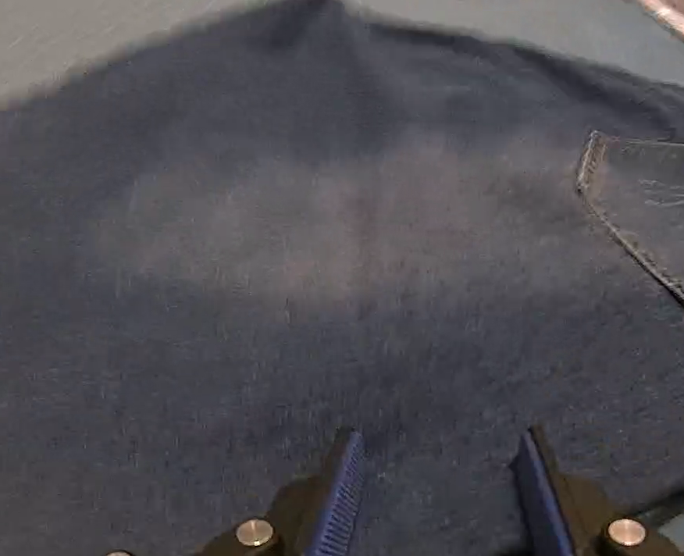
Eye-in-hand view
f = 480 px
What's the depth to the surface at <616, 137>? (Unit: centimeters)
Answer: 18.4
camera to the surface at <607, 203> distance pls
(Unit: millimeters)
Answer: 155
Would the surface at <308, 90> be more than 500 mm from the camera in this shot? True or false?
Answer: False.
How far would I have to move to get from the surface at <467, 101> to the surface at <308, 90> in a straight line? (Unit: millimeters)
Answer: 68
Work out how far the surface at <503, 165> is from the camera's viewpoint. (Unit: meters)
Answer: 0.166
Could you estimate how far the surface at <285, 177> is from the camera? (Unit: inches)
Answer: 6.3
